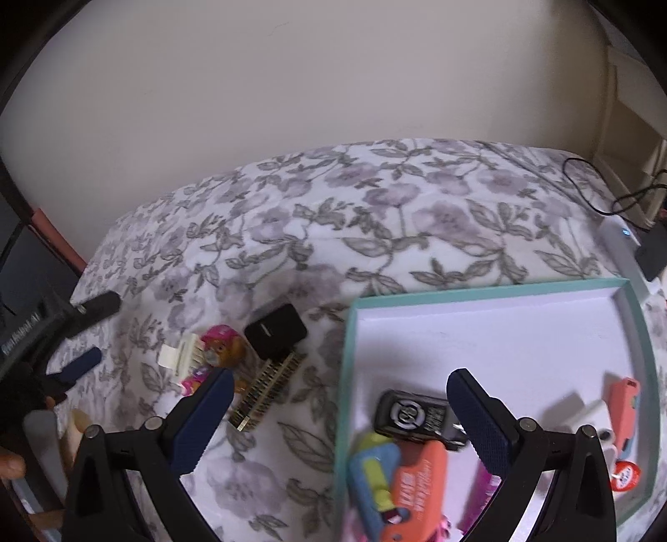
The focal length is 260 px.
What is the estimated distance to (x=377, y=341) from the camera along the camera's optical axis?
7.69 inches

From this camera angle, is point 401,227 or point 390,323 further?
point 401,227

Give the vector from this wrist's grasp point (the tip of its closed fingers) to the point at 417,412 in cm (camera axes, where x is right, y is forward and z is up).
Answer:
(4.6, 0.7, -3.4)

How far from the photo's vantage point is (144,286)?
0.32 metres

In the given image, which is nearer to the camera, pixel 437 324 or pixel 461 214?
pixel 437 324

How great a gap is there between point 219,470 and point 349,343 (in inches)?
6.31

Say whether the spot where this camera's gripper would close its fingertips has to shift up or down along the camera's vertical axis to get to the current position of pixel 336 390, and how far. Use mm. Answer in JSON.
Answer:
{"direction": "down", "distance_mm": 37}

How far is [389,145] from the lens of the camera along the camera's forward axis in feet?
1.14

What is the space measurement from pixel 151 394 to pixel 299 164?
390mm

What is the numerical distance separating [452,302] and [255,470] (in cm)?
20.4

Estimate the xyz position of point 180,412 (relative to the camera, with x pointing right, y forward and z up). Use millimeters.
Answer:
(-53, 68, -40)

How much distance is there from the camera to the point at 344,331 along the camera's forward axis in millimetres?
208

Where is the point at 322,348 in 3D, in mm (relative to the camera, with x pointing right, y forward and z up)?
(-13, 206, -45)

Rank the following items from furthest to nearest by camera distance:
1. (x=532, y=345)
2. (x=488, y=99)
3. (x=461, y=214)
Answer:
(x=488, y=99) > (x=461, y=214) > (x=532, y=345)

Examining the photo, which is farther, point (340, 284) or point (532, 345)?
point (340, 284)

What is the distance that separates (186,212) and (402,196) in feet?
1.25

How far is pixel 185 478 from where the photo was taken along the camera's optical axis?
0.528 feet

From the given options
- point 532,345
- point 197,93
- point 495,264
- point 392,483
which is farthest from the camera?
point 197,93

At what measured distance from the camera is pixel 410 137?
362 mm

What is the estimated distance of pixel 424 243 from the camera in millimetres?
231

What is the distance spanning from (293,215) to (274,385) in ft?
0.67

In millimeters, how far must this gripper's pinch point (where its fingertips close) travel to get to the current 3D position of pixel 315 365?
76

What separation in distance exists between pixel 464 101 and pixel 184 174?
0.58 meters

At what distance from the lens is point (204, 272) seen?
29.2 cm

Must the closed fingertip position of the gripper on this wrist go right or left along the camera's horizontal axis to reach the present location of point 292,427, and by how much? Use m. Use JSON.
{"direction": "left", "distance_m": 0.036}

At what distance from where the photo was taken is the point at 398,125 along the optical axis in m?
0.35

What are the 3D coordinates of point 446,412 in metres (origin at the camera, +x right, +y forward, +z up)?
(0.066, 0.133, -0.072)
